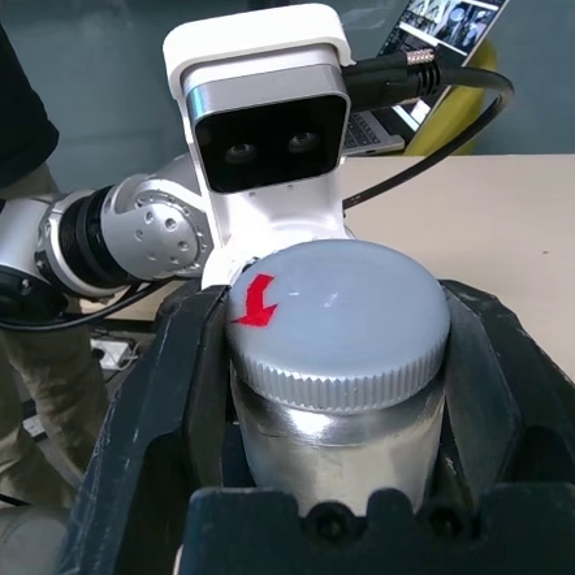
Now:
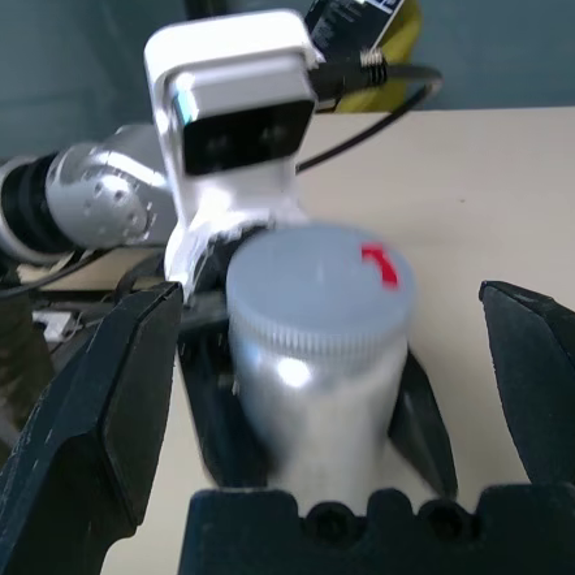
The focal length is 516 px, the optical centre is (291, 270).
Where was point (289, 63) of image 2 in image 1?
moved
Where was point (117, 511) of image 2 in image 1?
on the gripper
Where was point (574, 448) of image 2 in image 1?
on the gripper
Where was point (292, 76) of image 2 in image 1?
moved
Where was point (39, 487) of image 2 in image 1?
on the gripper
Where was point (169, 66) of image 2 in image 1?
moved
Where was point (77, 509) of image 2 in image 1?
on the gripper
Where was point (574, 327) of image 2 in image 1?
on the gripper
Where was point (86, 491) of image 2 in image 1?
on the gripper
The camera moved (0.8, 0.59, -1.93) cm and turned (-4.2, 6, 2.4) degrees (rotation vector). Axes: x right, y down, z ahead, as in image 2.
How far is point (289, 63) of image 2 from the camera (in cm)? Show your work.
In image 1: it moved, so can't triangulate
Estimated depth: about 17.7 cm
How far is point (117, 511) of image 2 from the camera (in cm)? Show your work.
In image 1: it moves with the camera, so can't triangulate
Estimated depth: about 8.2 cm
